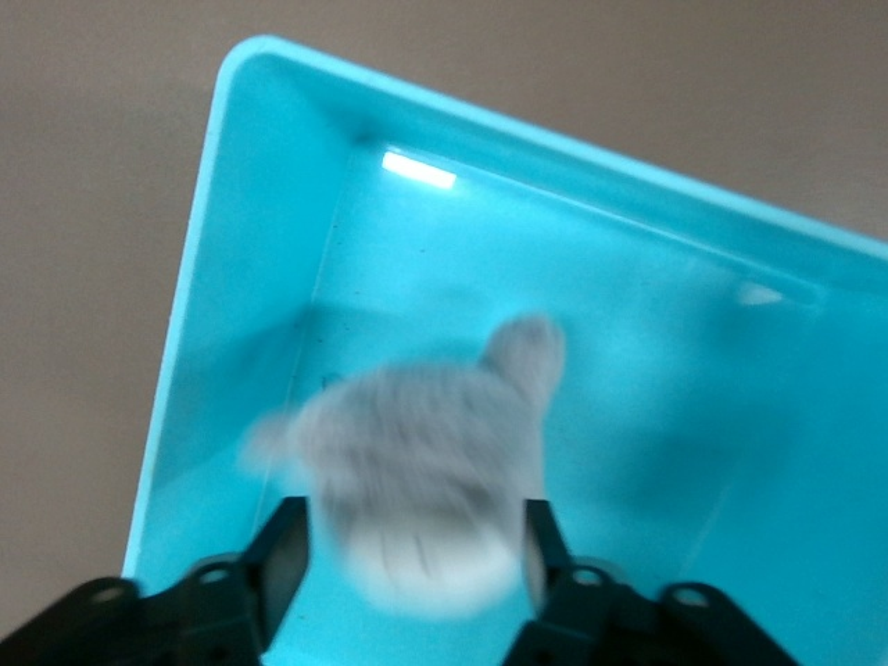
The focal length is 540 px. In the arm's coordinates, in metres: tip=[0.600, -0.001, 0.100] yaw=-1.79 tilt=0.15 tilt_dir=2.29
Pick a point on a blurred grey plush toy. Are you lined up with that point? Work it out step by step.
Blurred grey plush toy: pixel (415, 486)
Spot straight below the gripper: (415, 537)
Offset right in the image: about 0.000 m
Offset up in the image: about 0.015 m
Image right, in the arm's axes = (cos(yaw), sin(yaw)) = (cos(-1.79), sin(-1.79)) = (-0.217, -0.976)
Image up, in the arm's axes = (-sin(yaw), cos(yaw)) = (0.976, -0.217)
Move = offset right * image right + offset up * image up = 0.000 * (-0.217, -0.976) + 0.015 * (0.976, -0.217) = (0.015, -0.003) m
New position = tip + move = (0.600, -0.001) + (0.015, -0.003) = (0.615, -0.004) m
Length of the move = sqrt(0.015^2 + (-0.003)^2) = 0.015 m
Lined up (within 0.02 m)? 0.015 < 0.02, so yes
